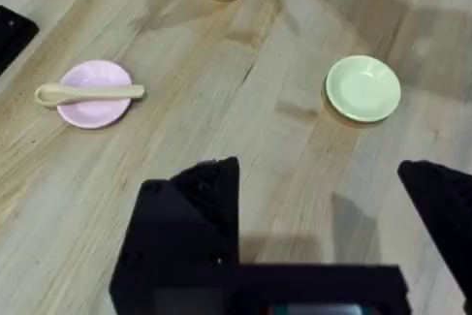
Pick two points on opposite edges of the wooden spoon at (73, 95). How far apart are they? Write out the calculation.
Physical span ≈ 11.0 cm
Edge pixels: (35, 95), (142, 95)
Span in pixels = 142 - 35 = 107 px
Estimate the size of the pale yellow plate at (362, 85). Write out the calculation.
Physical span ≈ 7.9 cm
Edge pixels: (326, 89), (399, 89)
Span in pixels = 399 - 326 = 73 px
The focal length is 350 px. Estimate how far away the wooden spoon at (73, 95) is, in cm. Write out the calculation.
Distance from the camera = focal length * physical span / span in pixels = 350 * 11.0 / 107 = 36.0 cm
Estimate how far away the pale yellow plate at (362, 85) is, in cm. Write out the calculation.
Distance from the camera = focal length * physical span / span in pixels = 350 * 7.9 / 73 = 37.9 cm
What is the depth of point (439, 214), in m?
0.141
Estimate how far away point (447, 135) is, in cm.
37.2
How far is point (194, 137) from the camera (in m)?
0.365
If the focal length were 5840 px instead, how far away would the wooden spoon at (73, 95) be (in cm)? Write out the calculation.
Distance from the camera = focal length * physical span / span in pixels = 5840 * 11.0 / 107 = 600.4 cm
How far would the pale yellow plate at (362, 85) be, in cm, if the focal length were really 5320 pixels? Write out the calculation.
Distance from the camera = focal length * physical span / span in pixels = 5320 * 7.9 / 73 = 575.7 cm
